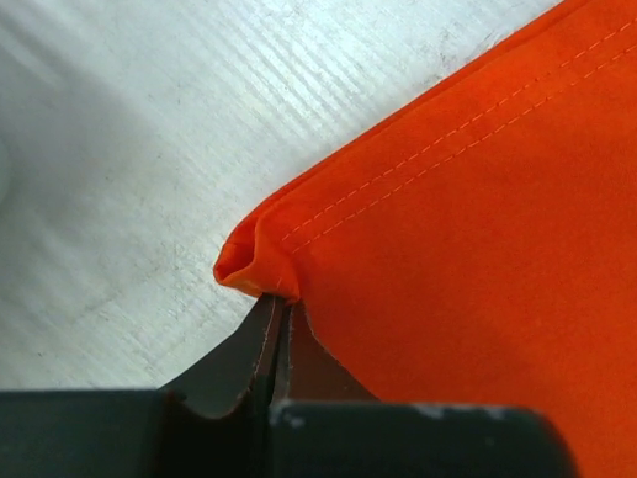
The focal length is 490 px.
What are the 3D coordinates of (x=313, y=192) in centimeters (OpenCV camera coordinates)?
(-0.2, -1.4, 14.5)

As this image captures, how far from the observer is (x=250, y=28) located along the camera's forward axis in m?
0.140

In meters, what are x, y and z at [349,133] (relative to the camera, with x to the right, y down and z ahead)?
(0.009, -0.031, 0.143)

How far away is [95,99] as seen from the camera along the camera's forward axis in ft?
0.483

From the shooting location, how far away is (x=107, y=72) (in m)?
0.146

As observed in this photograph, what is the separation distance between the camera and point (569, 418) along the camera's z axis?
0.146m

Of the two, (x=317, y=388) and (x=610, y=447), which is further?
(x=610, y=447)

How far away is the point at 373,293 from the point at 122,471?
12.1cm

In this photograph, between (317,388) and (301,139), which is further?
(301,139)

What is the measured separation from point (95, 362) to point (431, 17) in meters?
0.152

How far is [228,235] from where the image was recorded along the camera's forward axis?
150 millimetres

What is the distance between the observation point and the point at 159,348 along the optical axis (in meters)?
0.159

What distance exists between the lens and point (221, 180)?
0.485 ft

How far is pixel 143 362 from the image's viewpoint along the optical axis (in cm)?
16.0

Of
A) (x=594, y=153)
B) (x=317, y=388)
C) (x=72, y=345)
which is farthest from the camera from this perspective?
(x=72, y=345)

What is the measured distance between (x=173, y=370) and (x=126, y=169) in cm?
6.8

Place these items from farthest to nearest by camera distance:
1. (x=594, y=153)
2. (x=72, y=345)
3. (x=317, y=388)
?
(x=72, y=345) > (x=594, y=153) > (x=317, y=388)

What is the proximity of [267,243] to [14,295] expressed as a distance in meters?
0.092

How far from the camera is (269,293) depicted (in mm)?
140

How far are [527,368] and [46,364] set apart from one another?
0.159 meters

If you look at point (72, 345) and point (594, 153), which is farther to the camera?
point (72, 345)

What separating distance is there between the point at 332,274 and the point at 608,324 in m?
0.081

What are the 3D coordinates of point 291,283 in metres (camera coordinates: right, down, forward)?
(-0.008, 0.013, 0.145)
